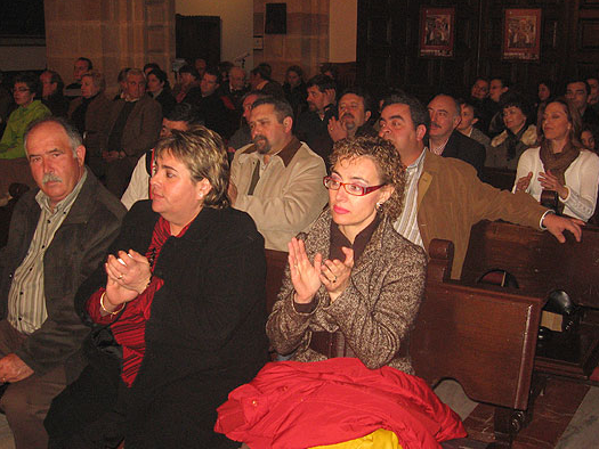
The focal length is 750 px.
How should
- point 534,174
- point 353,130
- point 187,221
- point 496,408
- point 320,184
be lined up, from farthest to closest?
1. point 353,130
2. point 534,174
3. point 320,184
4. point 496,408
5. point 187,221

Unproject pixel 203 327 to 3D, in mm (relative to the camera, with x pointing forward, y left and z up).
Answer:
(2422, 310, -334)

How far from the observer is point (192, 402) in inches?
95.6

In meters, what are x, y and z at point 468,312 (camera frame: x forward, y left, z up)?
(2.63, -0.60, -0.31)

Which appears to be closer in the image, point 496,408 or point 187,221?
point 187,221

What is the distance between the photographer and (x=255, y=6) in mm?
13822

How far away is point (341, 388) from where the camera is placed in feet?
7.47

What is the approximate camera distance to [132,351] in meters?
2.57

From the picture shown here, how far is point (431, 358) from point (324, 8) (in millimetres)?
11932

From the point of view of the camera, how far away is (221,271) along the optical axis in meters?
2.49

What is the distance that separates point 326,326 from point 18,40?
11970 millimetres

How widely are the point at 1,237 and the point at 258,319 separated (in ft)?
8.51

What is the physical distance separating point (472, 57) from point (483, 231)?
368 inches

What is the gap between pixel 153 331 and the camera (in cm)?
238

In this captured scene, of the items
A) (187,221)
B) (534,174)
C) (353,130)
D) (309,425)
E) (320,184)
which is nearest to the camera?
(309,425)

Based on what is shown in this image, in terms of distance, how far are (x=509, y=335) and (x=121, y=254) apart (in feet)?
4.36

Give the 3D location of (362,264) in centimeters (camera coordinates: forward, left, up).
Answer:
(247, -21, -13)

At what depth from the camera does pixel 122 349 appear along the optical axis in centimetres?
260

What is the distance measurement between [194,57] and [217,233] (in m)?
15.4

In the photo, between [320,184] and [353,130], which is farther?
[353,130]

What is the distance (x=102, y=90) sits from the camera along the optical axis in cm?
834

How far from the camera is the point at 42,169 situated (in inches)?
117

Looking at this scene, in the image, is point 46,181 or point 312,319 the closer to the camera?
point 312,319
